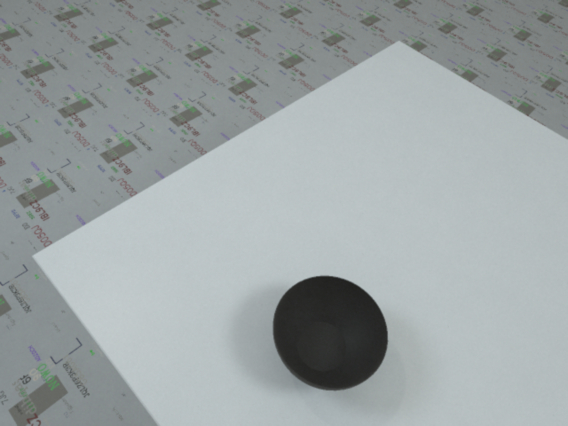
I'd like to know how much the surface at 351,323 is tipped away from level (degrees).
49 degrees
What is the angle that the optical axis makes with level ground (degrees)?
54 degrees
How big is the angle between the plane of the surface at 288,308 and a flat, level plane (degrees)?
62 degrees
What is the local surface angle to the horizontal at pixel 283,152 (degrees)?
0 degrees
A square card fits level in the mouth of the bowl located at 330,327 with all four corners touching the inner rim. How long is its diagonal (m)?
0.144 metres
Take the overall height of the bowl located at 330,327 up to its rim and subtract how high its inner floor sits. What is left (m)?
0.069 metres
